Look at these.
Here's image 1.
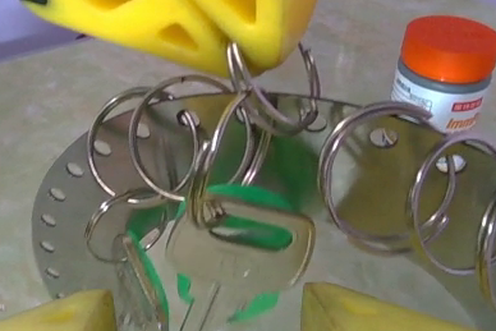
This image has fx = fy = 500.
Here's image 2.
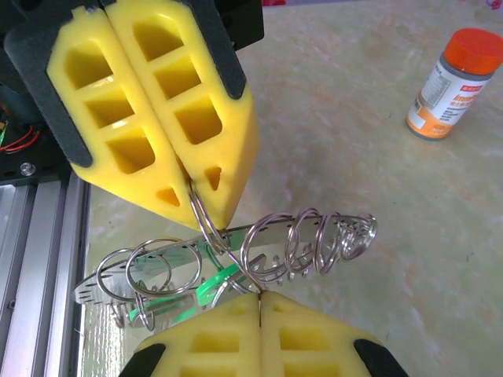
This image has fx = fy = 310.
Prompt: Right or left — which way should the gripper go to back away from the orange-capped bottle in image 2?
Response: left

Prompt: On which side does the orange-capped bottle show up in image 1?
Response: right

